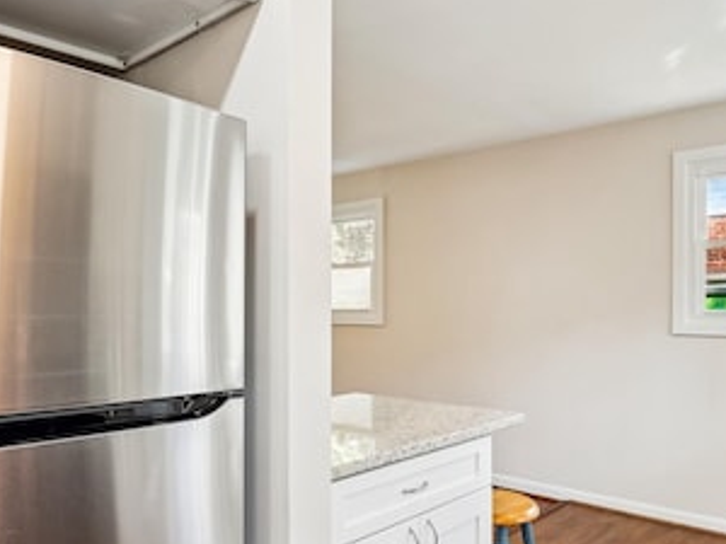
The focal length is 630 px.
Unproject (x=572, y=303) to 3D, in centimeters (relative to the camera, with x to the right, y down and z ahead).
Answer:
(139, 22, 413)

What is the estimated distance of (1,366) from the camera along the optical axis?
0.91 m

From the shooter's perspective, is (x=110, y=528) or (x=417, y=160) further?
(x=417, y=160)

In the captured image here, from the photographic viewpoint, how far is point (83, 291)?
100cm

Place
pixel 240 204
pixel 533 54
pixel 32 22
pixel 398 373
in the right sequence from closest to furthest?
1. pixel 240 204
2. pixel 32 22
3. pixel 533 54
4. pixel 398 373

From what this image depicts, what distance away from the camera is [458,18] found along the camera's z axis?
8.50 ft

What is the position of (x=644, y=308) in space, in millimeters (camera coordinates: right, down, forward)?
(1724, 233, 3803)

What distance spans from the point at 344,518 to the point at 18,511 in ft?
2.62

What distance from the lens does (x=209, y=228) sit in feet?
3.81

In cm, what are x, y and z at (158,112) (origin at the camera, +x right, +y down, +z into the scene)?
(-35, -27, 110)

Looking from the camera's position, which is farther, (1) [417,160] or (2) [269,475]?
(1) [417,160]

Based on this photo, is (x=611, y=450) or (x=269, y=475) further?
(x=611, y=450)

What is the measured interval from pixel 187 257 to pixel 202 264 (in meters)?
0.03

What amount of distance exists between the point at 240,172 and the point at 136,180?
0.21 metres

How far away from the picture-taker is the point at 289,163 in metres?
1.28

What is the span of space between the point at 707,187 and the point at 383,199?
2451 mm

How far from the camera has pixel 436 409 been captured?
224 centimetres

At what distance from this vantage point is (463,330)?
186 inches

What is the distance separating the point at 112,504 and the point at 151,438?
12 centimetres

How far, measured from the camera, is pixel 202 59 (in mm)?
1495

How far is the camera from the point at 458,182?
15.7ft

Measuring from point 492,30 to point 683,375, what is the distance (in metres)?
2.29

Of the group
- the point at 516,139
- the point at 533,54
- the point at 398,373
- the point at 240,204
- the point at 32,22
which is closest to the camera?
the point at 240,204
